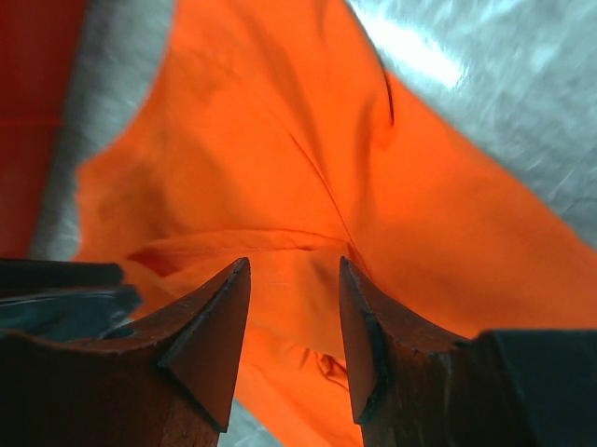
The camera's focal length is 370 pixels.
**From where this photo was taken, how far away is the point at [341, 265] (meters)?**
Approx. 0.137 m

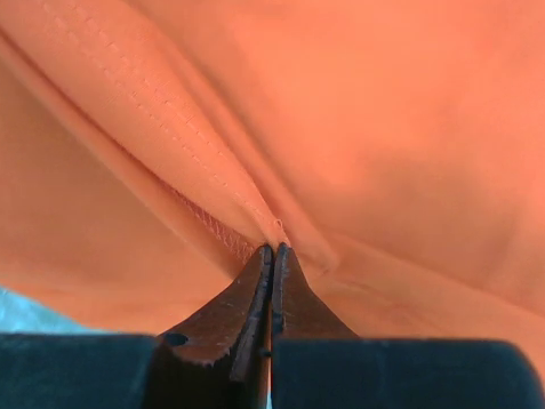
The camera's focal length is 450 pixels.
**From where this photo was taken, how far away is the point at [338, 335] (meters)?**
Approx. 0.077 m

